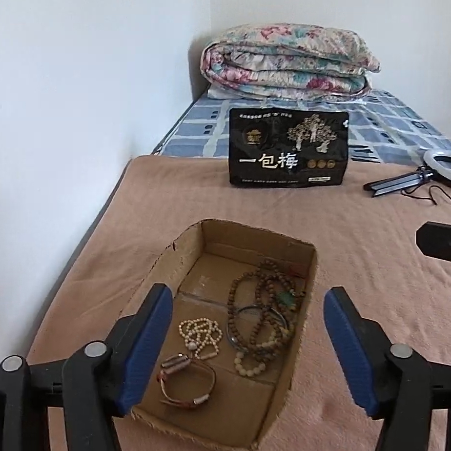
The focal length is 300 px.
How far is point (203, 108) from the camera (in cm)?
110.5
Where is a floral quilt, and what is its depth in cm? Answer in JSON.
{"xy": [286, 61], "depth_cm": 109.7}
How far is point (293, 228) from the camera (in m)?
0.49
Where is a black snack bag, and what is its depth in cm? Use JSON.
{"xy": [275, 147], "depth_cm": 55.6}
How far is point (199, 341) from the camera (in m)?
0.31
